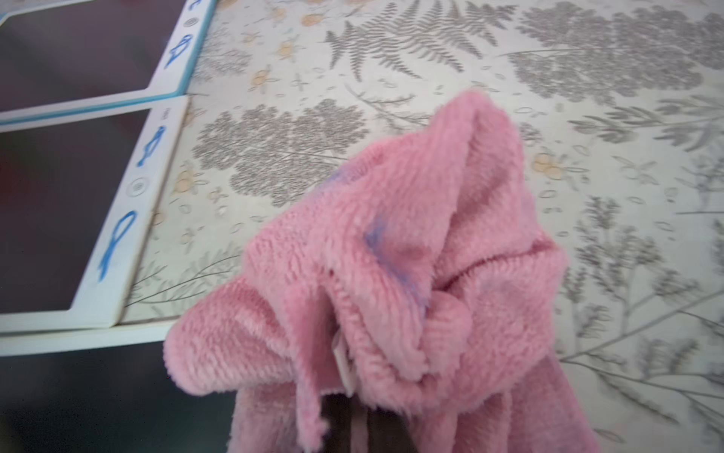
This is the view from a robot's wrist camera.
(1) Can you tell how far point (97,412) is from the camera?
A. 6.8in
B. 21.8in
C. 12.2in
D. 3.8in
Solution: D
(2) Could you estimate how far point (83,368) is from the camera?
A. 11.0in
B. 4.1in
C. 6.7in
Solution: B
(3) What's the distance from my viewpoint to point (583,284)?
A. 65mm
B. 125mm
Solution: B
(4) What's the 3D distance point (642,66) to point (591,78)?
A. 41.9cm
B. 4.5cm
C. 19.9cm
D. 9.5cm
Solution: B
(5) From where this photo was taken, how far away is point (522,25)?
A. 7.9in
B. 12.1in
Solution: A
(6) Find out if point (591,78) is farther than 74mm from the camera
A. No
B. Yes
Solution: B
